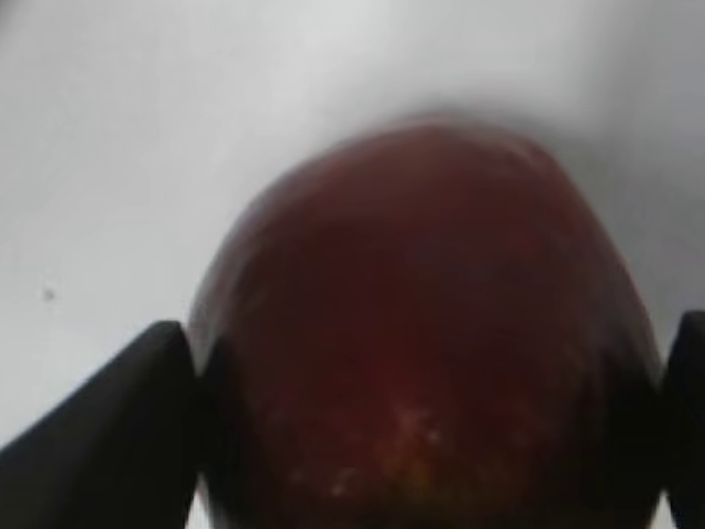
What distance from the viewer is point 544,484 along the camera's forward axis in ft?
0.319

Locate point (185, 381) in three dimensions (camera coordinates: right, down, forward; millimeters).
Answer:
(-20, 14, 113)

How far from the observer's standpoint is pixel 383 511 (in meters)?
0.095

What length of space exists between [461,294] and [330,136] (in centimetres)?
7.8

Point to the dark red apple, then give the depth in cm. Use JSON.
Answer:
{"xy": [424, 415], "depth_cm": 9.6}

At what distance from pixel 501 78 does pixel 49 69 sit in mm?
84

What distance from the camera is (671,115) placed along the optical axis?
0.162 meters

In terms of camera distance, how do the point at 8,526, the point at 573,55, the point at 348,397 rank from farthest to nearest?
the point at 573,55
the point at 348,397
the point at 8,526

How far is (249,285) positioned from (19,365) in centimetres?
11.3

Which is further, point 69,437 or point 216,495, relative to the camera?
point 216,495

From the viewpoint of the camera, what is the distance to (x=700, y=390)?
0.102 metres

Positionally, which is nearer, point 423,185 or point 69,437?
point 69,437

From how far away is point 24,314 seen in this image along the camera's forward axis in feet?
0.660

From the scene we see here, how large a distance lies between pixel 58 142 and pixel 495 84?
8.6cm

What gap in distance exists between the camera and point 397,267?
0.345 ft

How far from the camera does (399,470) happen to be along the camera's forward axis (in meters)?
0.095

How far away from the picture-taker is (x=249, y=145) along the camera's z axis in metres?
0.176

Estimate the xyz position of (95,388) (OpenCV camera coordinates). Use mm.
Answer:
(-28, 13, 102)
